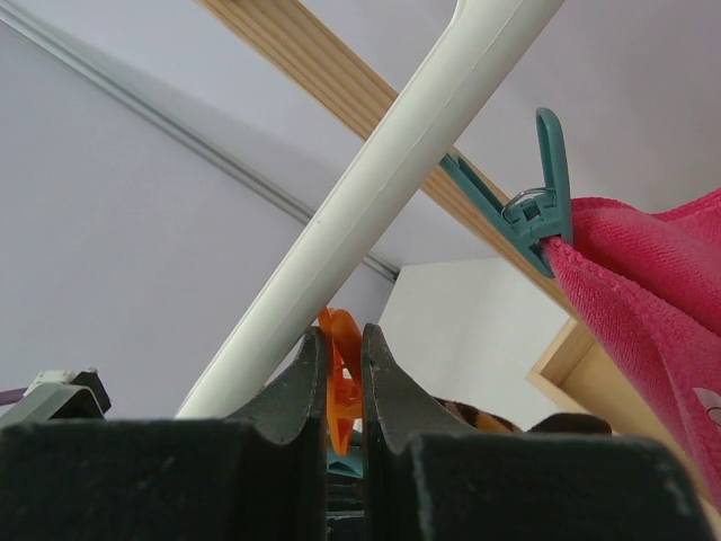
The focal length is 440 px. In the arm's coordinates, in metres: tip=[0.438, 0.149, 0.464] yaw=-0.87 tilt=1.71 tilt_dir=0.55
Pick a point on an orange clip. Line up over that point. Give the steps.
Orange clip: pixel (343, 400)
Where the gripper would land: (349, 334)
Gap right in the image ≈ -0.001 m
Gap up in the image ≈ -0.026 m
Image right, in the arm's axes = (cos(yaw), sin(yaw)) = (cos(-0.87), sin(-0.87)) = (0.645, -0.764)
Image up, in the arm's axes = (-sin(yaw), cos(yaw)) = (0.764, 0.645)
Move = gap right × image right + gap up × image up = -0.001 × (0.645, -0.764) + (-0.026) × (0.764, 0.645) = (-0.021, -0.016) m
Goal = tip + move = (0.438, 0.149) + (-0.021, -0.016) = (0.417, 0.133) m
Length of the move = √((-0.021)² + (-0.016)²) = 0.026 m
Lined up already (within 0.02 m)? 0.026 ≥ 0.02, so no
